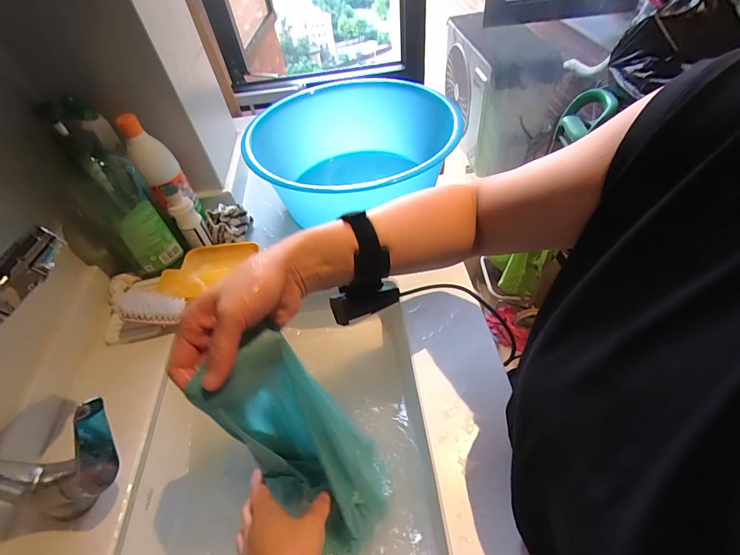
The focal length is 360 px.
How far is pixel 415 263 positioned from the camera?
366mm

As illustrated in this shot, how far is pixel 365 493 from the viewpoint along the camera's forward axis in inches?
16.84

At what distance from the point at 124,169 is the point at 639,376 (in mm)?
644

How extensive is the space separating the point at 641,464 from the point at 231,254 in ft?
1.931

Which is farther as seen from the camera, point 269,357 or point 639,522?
point 269,357

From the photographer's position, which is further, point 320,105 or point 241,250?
point 320,105

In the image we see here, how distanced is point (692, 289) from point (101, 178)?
661 millimetres

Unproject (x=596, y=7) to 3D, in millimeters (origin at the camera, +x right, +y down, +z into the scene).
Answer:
(1074, -1284, 1714)

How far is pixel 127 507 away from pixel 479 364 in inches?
17.41

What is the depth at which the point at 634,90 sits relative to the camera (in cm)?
100.8

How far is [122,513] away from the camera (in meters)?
0.401

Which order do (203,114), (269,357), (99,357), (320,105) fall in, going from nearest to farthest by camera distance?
(269,357) → (99,357) → (320,105) → (203,114)

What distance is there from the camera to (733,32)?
0.951 metres

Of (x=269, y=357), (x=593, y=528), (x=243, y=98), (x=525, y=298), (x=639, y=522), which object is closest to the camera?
(x=639, y=522)

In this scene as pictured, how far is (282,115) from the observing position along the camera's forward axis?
792 millimetres

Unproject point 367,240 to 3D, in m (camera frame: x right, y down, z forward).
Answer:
(-0.002, -0.035, 0.342)

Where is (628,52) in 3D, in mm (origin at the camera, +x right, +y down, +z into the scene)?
(752, -655, 1051)

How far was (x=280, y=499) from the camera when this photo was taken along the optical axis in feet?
1.497

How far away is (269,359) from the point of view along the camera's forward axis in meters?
0.301

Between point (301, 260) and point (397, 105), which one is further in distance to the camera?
point (397, 105)

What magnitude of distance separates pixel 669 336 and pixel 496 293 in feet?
4.553

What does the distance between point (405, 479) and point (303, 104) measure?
0.725 meters

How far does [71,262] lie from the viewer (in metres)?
0.562
